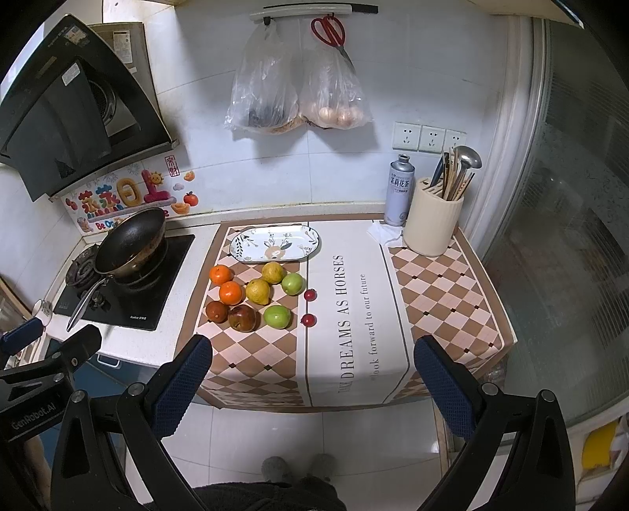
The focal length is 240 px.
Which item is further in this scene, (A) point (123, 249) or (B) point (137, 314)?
(A) point (123, 249)

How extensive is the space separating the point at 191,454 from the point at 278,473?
504 mm

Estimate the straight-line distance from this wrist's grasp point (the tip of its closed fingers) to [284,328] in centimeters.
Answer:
45.3

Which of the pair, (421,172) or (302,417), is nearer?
(421,172)

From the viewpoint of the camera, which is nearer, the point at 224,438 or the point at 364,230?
the point at 364,230

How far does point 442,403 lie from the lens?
76mm

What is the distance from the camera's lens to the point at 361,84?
0.53m

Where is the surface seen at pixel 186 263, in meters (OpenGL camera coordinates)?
(-0.422, 0.010, -0.734)

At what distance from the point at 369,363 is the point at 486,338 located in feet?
1.07

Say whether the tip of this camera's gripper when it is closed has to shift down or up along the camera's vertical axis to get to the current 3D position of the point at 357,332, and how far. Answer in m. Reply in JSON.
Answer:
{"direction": "down", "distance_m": 0.117}

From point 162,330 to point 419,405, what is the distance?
1.23 m

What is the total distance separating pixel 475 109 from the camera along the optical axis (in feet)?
1.76

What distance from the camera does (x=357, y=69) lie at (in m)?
0.49

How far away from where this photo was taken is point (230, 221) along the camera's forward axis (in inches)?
34.25

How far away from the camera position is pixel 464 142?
2.068ft

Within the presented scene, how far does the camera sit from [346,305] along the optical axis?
600 mm

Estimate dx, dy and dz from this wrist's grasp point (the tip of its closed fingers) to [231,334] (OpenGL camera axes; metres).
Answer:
(-0.201, -0.129, -0.427)

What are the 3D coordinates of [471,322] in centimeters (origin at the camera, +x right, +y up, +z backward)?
(41.7, -14.7, -52.9)

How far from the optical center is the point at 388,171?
0.74m

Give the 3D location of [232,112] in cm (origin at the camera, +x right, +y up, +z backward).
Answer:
(-19.3, 36.8, -47.3)

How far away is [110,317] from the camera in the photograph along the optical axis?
22.97 inches

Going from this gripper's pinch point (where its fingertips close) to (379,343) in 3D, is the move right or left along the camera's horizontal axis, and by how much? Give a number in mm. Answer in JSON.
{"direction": "right", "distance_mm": 150}

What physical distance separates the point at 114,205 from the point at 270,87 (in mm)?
845

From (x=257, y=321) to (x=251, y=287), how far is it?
0.281 ft

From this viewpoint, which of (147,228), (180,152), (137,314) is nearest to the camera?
(137,314)

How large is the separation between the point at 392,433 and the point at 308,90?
1425 mm

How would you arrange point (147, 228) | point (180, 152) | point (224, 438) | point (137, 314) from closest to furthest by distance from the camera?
point (137, 314) < point (180, 152) < point (147, 228) < point (224, 438)
